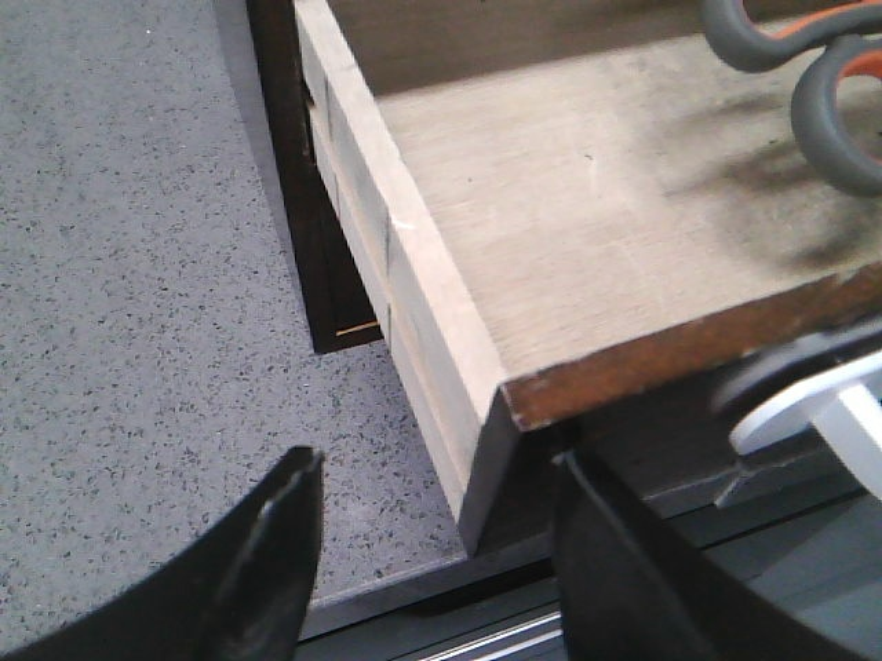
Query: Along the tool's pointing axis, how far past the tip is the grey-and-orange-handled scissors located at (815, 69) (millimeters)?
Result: 101 millimeters
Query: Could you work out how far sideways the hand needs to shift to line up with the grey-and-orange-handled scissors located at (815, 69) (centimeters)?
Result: 10.5 centimeters right
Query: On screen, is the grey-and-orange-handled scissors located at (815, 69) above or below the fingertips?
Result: above
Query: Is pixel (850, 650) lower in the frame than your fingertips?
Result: yes
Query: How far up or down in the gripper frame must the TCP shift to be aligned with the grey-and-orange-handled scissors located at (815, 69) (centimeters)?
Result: 6.6 centimeters up
